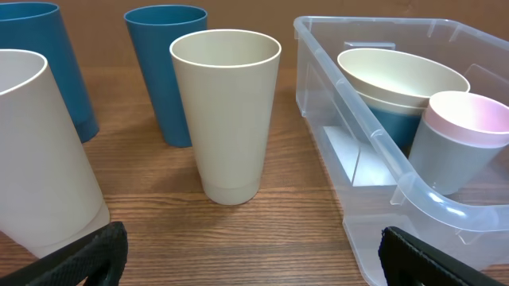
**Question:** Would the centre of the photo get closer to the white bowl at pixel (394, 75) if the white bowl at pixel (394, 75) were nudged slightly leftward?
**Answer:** Yes.

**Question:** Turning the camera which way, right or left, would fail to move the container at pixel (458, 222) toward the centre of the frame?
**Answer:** Left.

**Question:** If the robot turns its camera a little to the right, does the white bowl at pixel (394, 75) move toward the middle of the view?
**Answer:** Yes.

